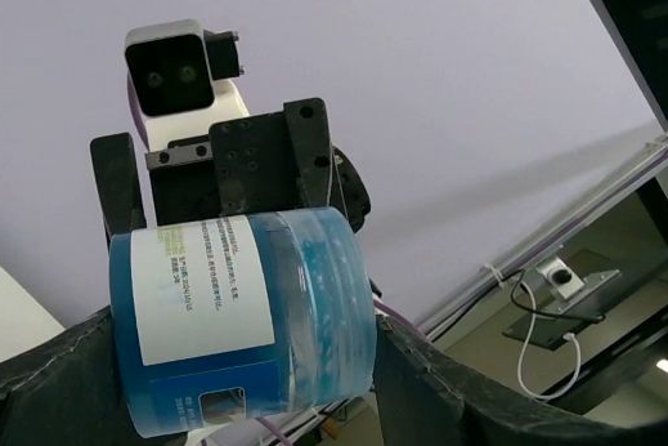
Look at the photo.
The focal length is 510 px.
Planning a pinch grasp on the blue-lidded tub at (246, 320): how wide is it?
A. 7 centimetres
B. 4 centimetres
A. 7 centimetres
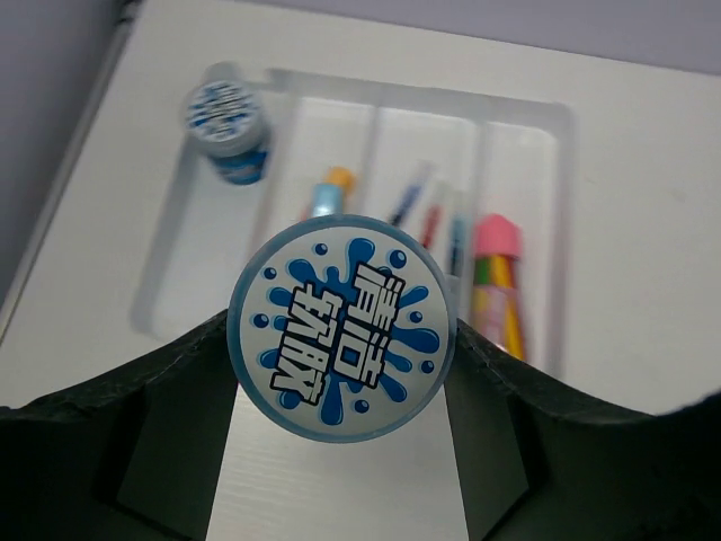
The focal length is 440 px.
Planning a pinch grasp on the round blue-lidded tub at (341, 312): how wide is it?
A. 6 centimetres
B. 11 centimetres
A. 6 centimetres
